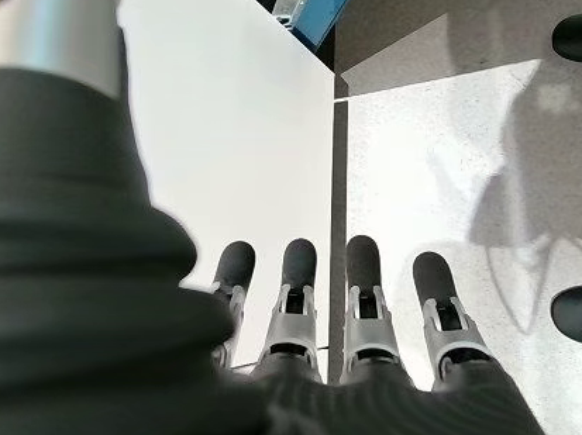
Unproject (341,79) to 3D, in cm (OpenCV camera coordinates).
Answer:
(8.5, -22.7, 70.1)

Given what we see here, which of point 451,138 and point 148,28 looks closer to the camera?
point 148,28

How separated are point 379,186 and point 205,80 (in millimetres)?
319

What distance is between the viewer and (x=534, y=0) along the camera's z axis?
565mm

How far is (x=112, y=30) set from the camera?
0.072m

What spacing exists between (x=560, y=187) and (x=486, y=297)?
16.0 cm

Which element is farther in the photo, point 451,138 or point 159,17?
point 451,138

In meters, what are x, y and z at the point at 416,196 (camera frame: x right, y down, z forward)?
(0.177, -0.029, 0.606)

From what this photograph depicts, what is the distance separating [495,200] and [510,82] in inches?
6.47

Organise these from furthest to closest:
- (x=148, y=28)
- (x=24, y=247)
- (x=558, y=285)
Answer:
(x=558, y=285) > (x=148, y=28) > (x=24, y=247)

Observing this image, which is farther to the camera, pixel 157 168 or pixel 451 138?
pixel 451 138

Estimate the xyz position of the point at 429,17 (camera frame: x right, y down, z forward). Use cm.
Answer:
(21.2, -30.6, 63.9)

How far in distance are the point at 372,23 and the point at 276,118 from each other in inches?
12.27

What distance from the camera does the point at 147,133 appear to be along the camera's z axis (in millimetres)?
356

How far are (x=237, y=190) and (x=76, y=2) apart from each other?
0.375m

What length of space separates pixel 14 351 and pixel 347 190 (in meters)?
0.624

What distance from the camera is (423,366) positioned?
0.557 meters

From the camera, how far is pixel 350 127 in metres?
0.677

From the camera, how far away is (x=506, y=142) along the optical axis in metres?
0.560

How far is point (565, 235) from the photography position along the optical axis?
51.3 cm

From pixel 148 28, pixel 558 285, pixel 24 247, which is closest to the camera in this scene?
pixel 24 247

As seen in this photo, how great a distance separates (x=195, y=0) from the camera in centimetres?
40.7

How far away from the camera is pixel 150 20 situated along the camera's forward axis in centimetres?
36.3
